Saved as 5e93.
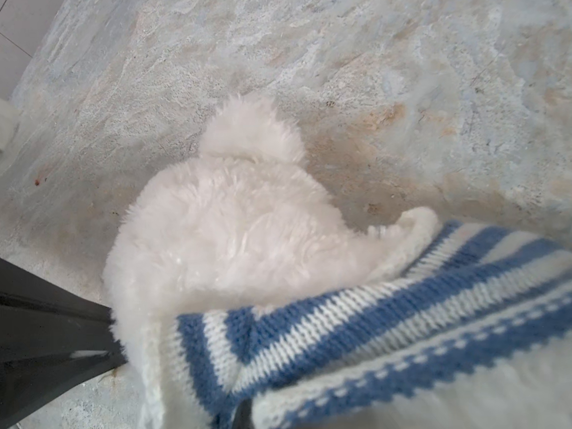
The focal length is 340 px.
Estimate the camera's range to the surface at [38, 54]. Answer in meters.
The camera is 0.490 m from the surface at [38, 54].

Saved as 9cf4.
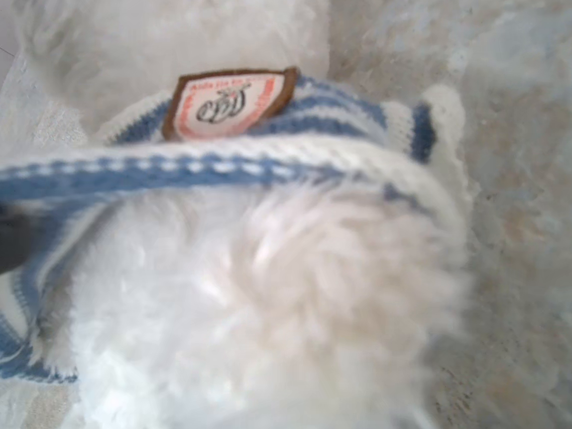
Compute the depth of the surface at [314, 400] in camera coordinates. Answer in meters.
I'd estimate 0.061 m.

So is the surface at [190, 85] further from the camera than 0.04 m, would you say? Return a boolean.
true

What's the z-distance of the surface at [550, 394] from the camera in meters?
Looks like 0.103 m.

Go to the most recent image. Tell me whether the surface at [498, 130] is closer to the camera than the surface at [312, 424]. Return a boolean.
false

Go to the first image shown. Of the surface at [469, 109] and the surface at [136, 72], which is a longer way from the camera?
I'd go with the surface at [136, 72].

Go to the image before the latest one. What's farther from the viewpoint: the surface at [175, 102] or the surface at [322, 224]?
The surface at [175, 102] is further.

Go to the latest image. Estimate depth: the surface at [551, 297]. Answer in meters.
Somewhere near 0.109 m.

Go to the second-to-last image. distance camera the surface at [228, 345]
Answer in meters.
Roughly 0.099 m.

